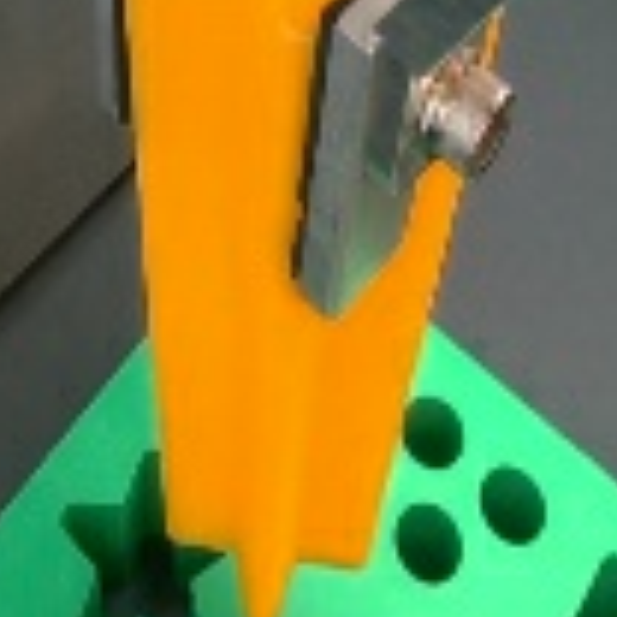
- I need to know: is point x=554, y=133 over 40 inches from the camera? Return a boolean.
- False
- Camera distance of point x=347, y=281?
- Seen from the camera, point x=347, y=281 lies at a depth of 5.2 inches.
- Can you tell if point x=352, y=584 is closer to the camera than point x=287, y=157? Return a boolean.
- False
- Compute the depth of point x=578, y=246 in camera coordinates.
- The distance between the lens and point x=578, y=246 is 17.3 inches.
